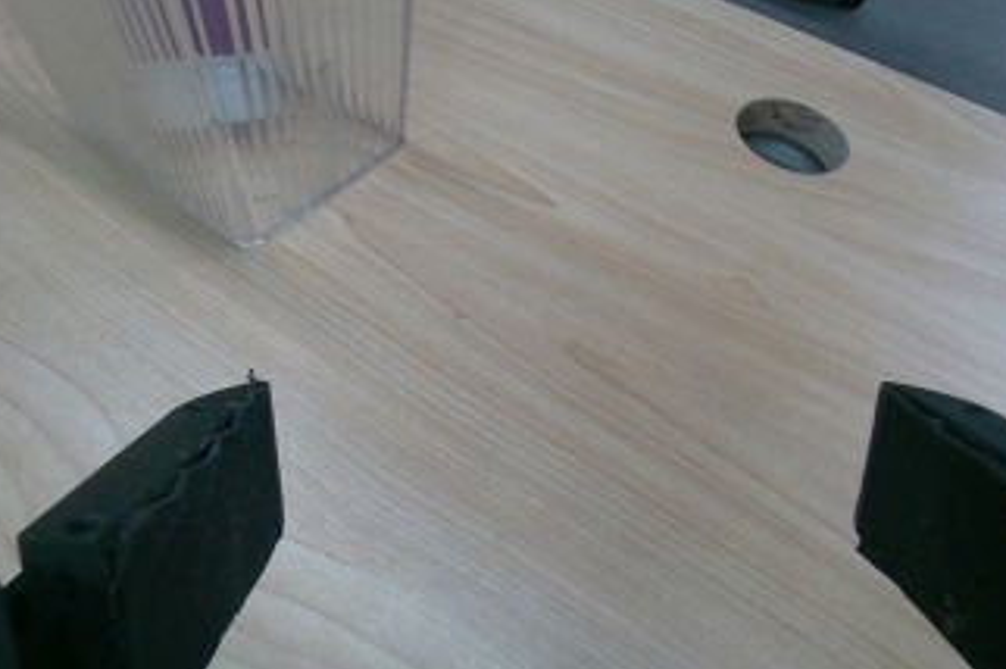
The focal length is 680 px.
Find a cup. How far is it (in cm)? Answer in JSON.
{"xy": [239, 89], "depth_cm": 18.0}
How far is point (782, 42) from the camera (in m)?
0.334
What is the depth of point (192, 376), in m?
0.196
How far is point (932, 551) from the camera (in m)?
0.080
